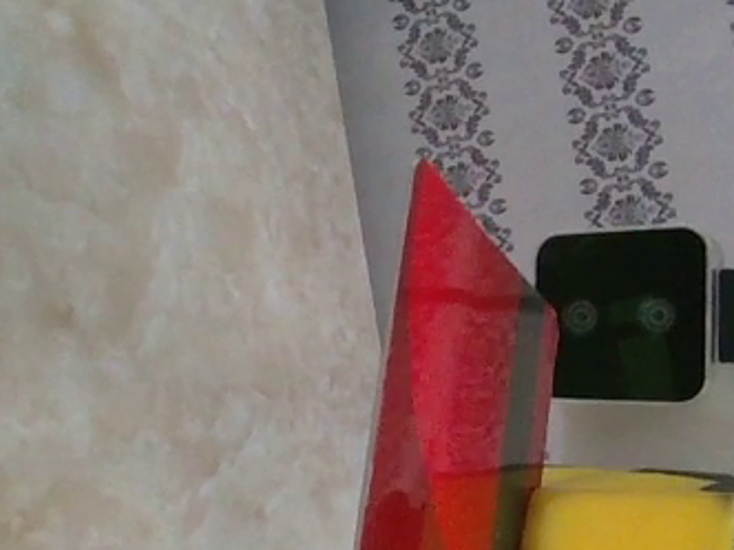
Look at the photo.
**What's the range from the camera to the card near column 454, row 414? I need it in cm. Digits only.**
10.1

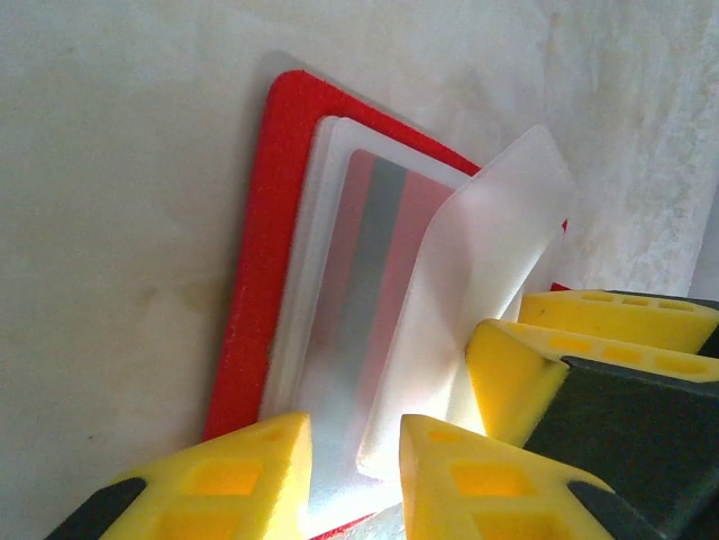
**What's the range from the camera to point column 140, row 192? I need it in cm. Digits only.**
7.0

